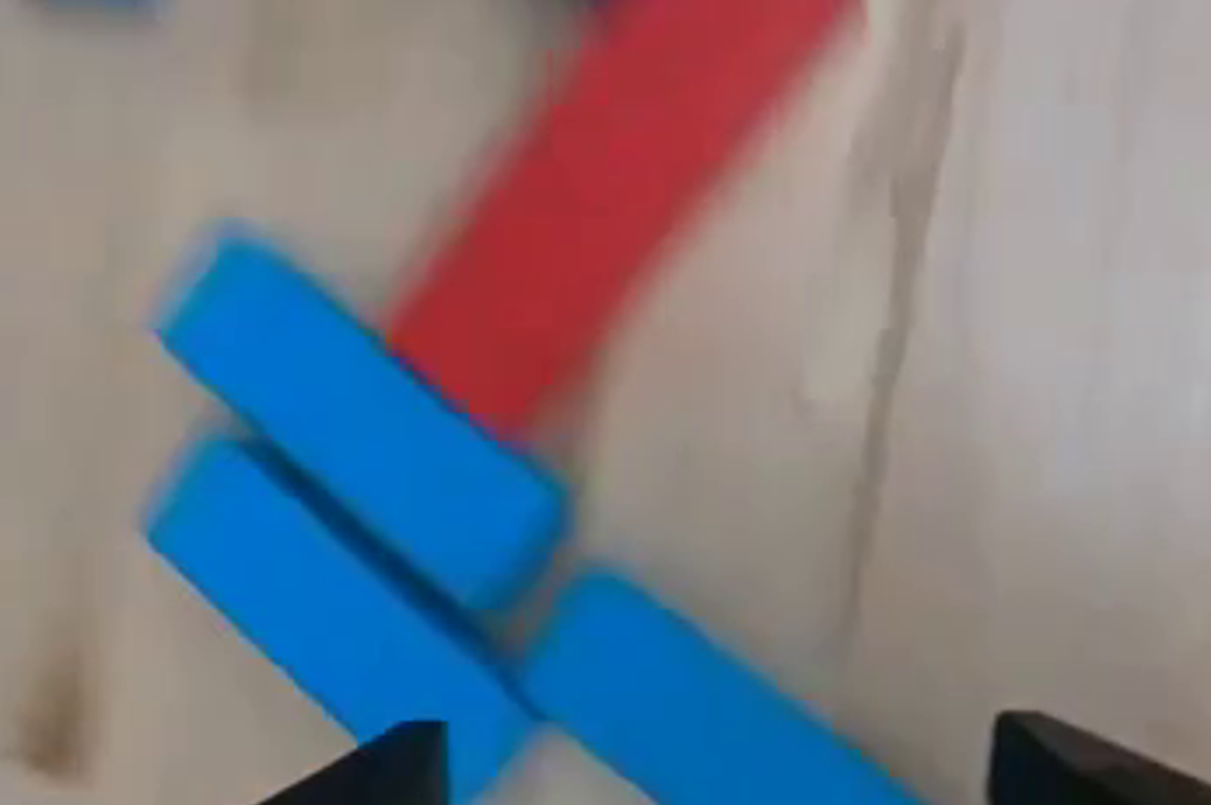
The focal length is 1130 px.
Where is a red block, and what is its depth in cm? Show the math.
Position in the image: (722, 12)
Edges: (550, 106), (691, 210)
Span in the image = √((691 - 550)² + (210 - 106)²) = 175 px
Actual span ≈ 2.7 cm
Distance from the camera = focal length · actual span / span in the image = 1130 · 2.7 / 175 = 17.4 cm
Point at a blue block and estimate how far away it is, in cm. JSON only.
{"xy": [652, 694], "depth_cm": 17.2}
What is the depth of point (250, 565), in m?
0.189
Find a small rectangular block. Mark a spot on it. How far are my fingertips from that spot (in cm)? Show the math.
Where the fingertips would meet: pixel (723, 768), depth ≈ 10.9 cm
Small rectangular block: pixel (442, 491), depth ≈ 18.0 cm
Ahead = object depth - fingertip depth = 18.0 - 10.9 = 7.1 cm
Right of the fingertips ≈ -3.8 cm
Down from the fingertips ≈ -3.2 cm
Straight-line distance = √(ahead² + right² + down²) = √(7.1² + (-3.8)² + (-3.2)²) = 8.7 cm
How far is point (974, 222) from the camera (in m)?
0.171
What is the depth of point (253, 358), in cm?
18.7
